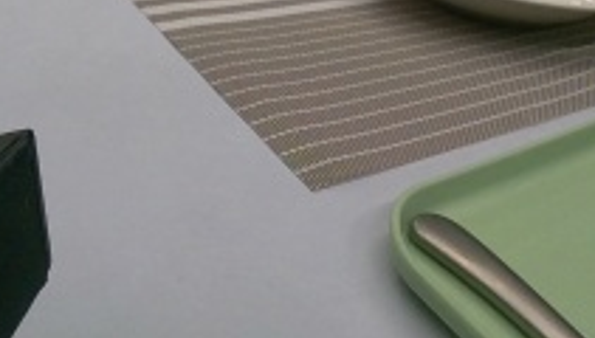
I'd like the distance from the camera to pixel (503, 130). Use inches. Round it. 12in.
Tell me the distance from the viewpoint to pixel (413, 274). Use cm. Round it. 19cm.
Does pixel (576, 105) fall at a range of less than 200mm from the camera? No.
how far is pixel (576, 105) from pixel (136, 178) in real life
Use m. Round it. 0.23m.
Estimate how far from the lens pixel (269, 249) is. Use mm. 210mm.
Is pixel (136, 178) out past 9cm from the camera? Yes.
